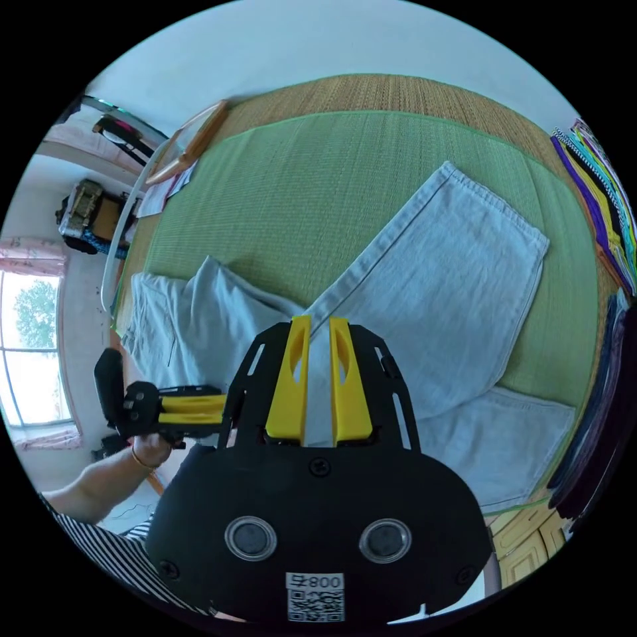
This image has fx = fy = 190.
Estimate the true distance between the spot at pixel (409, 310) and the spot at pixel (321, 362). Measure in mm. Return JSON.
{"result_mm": 158}
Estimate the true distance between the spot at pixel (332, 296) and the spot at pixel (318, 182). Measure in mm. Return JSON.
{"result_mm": 248}
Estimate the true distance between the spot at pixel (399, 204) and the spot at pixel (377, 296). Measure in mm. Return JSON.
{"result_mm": 175}
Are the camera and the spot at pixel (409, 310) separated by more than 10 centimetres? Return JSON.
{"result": true}
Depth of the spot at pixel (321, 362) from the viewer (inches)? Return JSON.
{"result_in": 12}
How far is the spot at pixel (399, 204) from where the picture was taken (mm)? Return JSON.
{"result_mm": 273}
